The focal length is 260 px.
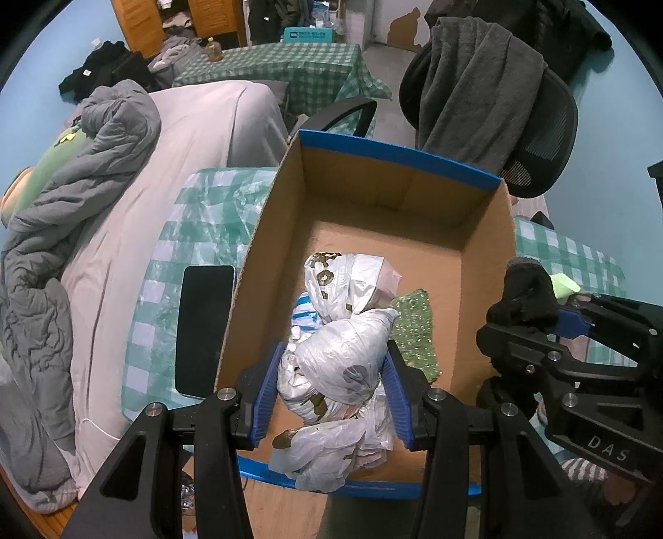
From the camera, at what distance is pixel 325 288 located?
0.12 meters

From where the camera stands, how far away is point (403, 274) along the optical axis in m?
0.29

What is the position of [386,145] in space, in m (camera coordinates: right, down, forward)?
(0.054, -0.129, 0.217)

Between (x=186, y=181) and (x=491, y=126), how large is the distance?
646mm

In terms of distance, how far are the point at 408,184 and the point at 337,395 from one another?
24.2 centimetres

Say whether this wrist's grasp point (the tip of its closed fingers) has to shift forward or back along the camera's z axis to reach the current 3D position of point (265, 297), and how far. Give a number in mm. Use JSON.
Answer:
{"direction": "forward", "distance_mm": 106}

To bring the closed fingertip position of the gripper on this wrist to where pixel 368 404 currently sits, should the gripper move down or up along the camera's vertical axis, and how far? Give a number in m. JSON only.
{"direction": "down", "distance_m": 0.023}

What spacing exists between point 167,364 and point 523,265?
1.145 ft

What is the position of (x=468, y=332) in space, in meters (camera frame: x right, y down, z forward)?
(0.153, 0.059, 0.249)

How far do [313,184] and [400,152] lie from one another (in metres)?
0.12

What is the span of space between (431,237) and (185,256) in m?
0.32

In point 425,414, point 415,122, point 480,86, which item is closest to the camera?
point 425,414

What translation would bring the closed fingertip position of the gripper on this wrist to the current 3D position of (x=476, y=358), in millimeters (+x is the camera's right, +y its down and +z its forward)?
(149, 45, 90)

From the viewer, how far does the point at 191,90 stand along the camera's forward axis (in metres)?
0.80

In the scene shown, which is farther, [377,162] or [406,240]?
[406,240]

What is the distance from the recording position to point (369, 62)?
5.217ft

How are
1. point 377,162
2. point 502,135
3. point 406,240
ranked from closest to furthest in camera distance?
point 377,162, point 406,240, point 502,135

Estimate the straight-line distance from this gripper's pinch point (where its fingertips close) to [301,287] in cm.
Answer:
16.1

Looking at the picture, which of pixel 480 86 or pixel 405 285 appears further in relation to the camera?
pixel 480 86

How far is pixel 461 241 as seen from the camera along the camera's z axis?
30.1cm

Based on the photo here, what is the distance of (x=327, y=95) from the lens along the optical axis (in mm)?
1158

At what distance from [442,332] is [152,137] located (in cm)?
105.2

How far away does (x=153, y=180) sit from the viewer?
63.8cm

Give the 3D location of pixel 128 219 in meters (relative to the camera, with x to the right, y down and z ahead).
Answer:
(-0.635, -0.188, 0.596)

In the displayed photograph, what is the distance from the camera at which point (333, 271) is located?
0.12m

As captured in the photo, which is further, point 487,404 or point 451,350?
point 451,350

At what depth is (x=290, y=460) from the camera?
9.3 centimetres
